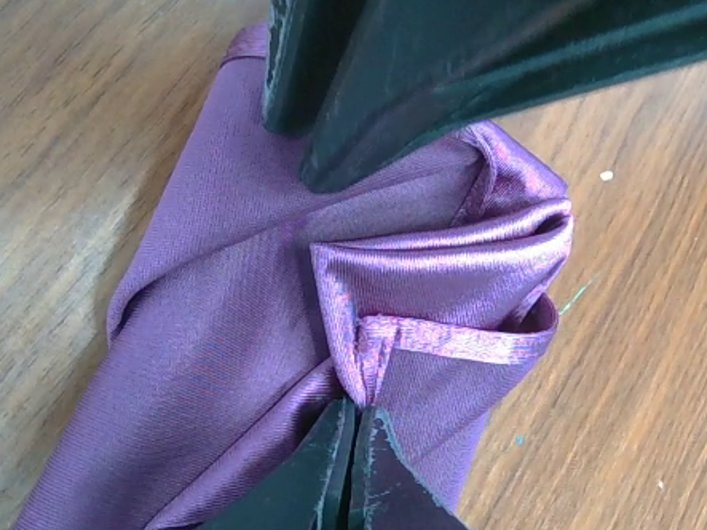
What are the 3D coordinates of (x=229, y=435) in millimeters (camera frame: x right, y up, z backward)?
(-28, -38, -139)

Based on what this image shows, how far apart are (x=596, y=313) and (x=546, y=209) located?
0.067 m

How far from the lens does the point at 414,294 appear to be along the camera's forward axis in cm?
14.3

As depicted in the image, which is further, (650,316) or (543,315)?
(650,316)

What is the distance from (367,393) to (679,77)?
6.72 inches

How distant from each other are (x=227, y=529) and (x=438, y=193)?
100 mm

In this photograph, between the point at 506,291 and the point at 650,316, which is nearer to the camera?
the point at 506,291

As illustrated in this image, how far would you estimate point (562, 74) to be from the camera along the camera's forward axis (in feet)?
0.321

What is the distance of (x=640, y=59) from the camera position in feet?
0.320

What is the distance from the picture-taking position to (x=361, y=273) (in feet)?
0.455

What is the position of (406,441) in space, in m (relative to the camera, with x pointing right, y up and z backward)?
(0.013, -0.044, -0.151)

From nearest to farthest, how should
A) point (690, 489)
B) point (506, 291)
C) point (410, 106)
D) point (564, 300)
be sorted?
point (410, 106), point (506, 291), point (564, 300), point (690, 489)

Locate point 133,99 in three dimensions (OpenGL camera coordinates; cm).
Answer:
(-4.7, 3.5, -14.0)

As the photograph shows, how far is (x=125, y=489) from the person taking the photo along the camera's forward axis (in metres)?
0.127

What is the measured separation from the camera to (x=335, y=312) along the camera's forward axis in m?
0.139

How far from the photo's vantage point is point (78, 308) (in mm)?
133

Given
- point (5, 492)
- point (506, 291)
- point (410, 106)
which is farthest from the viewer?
point (506, 291)

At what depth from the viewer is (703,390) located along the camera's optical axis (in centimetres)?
22.5

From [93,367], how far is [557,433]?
137 mm

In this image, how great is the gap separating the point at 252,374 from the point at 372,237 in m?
0.042

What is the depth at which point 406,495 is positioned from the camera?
88 mm

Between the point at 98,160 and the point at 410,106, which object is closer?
the point at 410,106
